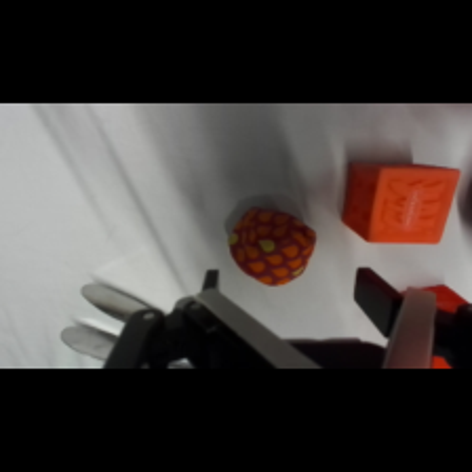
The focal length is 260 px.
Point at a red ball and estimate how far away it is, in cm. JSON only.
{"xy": [274, 245], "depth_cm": 20.0}
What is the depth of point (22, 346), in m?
0.287
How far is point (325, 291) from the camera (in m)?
0.265
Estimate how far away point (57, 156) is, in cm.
22.1
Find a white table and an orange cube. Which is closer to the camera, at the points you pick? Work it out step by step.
White table: pixel (138, 180), depth ≈ 22.7 cm
Orange cube: pixel (399, 203), depth ≈ 18.7 cm
Depths: 18.7 < 22.7
Closer to the camera: orange cube
